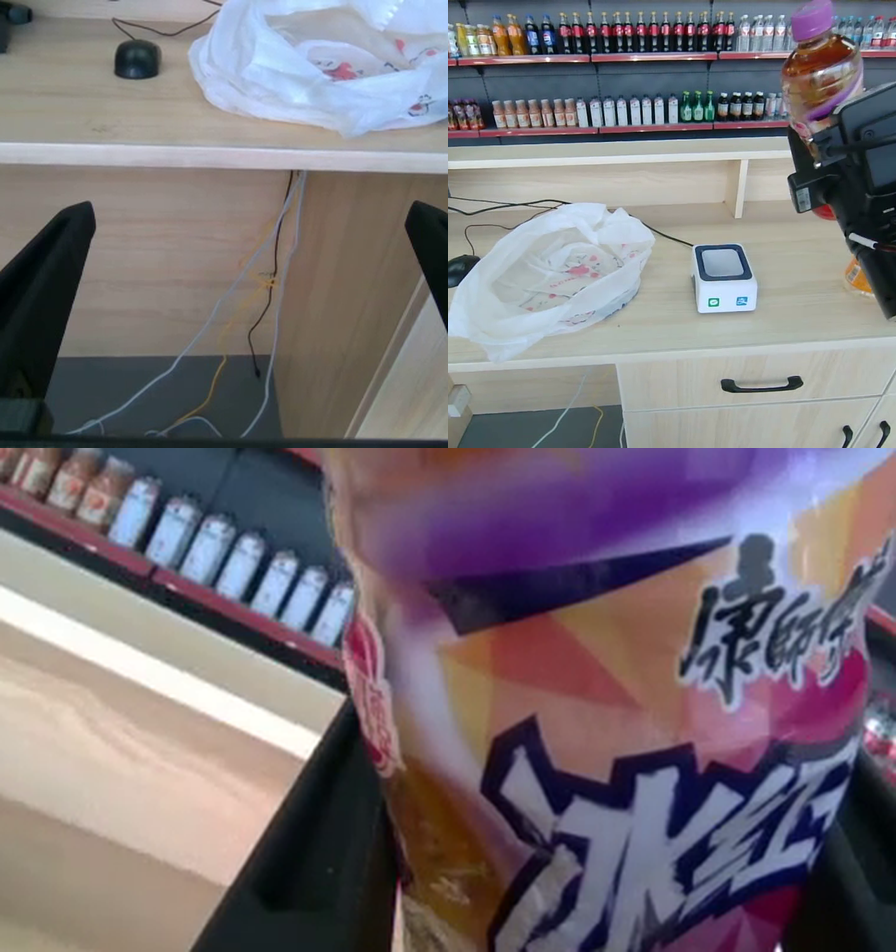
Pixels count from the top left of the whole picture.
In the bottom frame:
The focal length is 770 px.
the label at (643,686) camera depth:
63 mm
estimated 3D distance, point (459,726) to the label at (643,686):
17 mm
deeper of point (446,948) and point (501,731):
point (446,948)
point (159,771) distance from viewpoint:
587 mm
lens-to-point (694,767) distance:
67 mm
